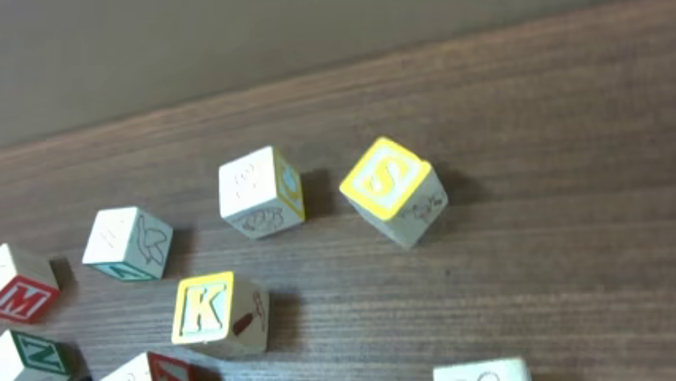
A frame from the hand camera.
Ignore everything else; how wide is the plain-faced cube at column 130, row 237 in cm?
roughly 4.0 cm

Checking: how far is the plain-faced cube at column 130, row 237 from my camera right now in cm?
The camera is 26.1 cm from the plain-faced cube at column 130, row 237.

